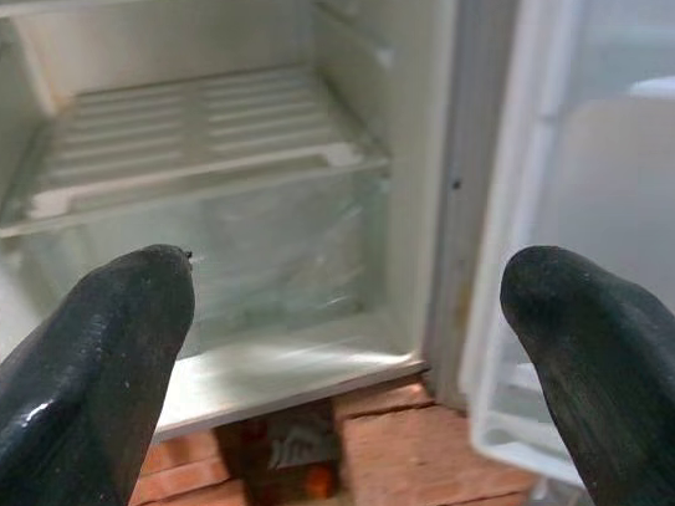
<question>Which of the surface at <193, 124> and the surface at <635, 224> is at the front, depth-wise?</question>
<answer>Pretty sure it's the surface at <635, 224>.</answer>
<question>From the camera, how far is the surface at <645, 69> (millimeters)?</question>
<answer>It's roughly 265 mm from the lens.</answer>
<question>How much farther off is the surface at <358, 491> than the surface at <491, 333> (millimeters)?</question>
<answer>Close to 166 mm.</answer>
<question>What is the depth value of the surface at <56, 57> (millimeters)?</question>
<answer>606 mm or so.</answer>
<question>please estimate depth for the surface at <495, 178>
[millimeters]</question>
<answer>The surface at <495, 178> sits about 344 mm away.</answer>
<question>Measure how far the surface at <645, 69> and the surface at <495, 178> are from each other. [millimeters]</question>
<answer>Around 105 mm.</answer>
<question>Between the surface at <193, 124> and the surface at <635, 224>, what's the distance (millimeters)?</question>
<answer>Approximately 427 mm.</answer>
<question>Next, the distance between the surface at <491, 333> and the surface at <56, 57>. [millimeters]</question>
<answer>roughly 587 mm</answer>
